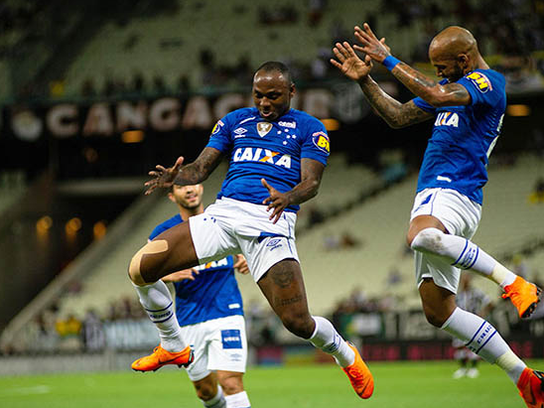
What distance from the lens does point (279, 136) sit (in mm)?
15301

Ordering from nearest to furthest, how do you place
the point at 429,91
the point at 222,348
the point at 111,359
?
the point at 429,91
the point at 222,348
the point at 111,359

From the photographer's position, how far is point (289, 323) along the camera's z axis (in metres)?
14.8

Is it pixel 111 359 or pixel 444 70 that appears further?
pixel 111 359

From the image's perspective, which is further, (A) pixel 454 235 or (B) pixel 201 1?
(B) pixel 201 1

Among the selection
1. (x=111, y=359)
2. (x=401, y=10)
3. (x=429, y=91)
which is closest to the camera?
(x=429, y=91)

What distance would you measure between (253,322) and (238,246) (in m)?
40.2

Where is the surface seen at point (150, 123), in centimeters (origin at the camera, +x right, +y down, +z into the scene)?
(-411, -272, 6617)

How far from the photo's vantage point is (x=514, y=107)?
217ft

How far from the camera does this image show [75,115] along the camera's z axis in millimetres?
67649

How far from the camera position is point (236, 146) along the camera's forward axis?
1551cm

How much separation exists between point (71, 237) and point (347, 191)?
46.6 ft

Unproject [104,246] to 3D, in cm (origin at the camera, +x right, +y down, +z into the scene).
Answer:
(-617, 157, 7213)

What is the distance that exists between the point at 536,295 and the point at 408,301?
145 feet

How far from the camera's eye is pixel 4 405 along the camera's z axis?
33069 millimetres

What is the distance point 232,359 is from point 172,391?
68.4ft

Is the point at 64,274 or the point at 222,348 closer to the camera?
the point at 222,348

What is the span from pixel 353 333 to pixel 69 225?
27.5 meters

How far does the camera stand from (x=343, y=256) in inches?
2597

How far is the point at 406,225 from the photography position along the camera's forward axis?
6579cm

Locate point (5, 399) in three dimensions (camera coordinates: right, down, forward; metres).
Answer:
(-4.91, 3.60, 36.00)

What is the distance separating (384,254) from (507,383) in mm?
29146

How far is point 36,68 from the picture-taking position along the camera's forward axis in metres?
75.1
